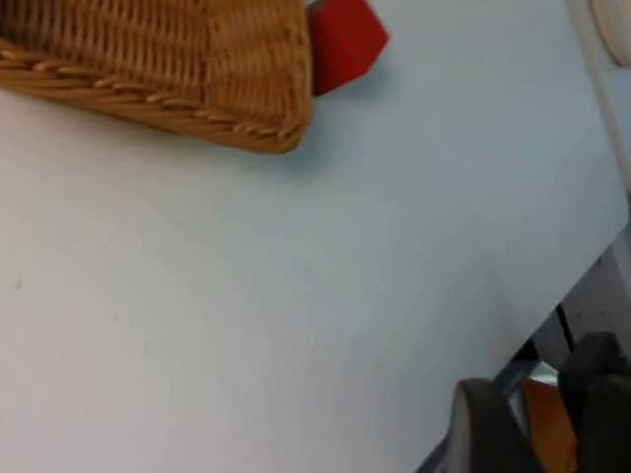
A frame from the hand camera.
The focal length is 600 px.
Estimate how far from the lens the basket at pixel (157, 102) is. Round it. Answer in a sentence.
From the viewpoint of this photo, the basket at pixel (157, 102) is 29 cm away.
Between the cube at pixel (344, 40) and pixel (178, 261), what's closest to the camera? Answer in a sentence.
Between the cube at pixel (344, 40) and pixel (178, 261), the lens is nearest to pixel (178, 261).
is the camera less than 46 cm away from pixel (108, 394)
yes
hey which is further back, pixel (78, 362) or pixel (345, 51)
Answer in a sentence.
Of pixel (78, 362) and pixel (345, 51), the one with the larger depth is pixel (345, 51).
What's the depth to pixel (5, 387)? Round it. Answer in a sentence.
Measured from the camera, pixel (5, 387) is 27 cm away.
